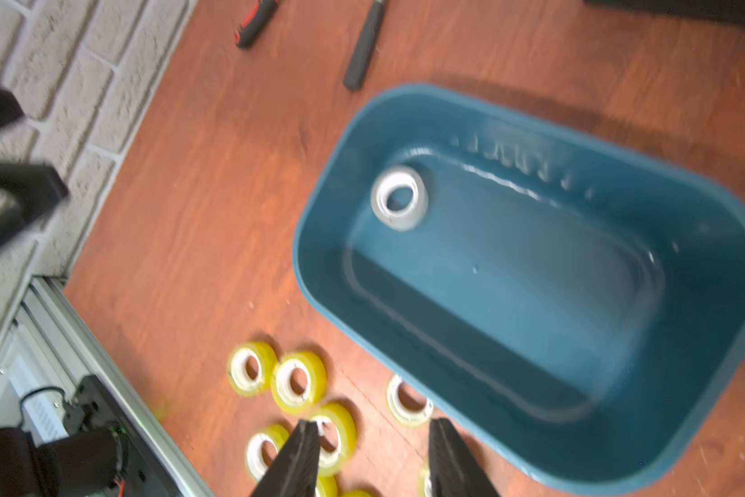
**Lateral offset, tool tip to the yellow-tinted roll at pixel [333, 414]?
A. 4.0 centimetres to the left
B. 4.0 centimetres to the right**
A.

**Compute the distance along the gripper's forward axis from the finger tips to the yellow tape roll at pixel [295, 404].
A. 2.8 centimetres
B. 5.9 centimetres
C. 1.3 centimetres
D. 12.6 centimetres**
D.

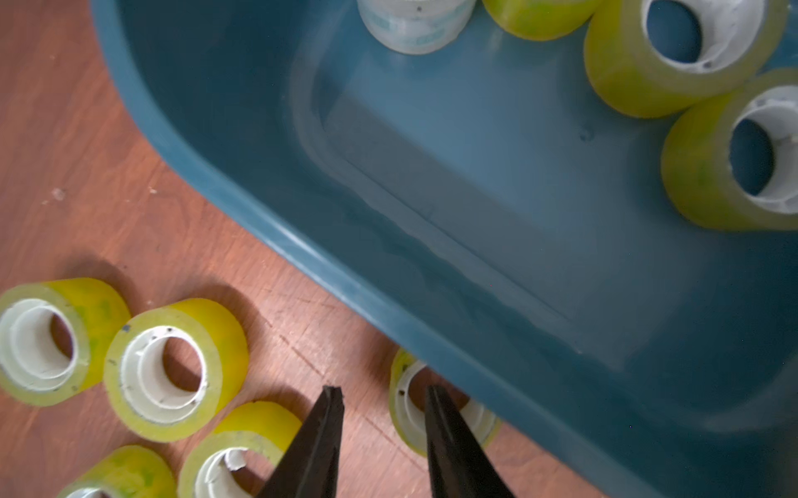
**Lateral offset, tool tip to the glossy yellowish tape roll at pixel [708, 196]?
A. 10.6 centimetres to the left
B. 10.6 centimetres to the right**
B.

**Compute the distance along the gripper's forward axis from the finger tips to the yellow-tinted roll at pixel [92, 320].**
2.3 centimetres.

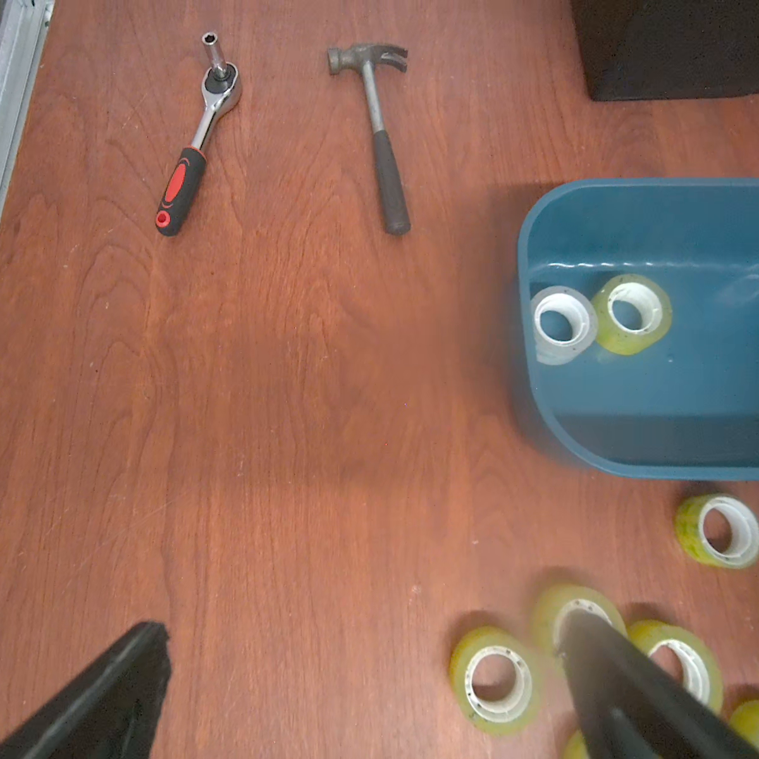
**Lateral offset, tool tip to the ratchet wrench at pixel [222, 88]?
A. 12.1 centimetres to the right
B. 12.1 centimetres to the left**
B.

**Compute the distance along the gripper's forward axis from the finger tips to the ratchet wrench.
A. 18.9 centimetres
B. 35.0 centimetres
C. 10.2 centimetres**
B.

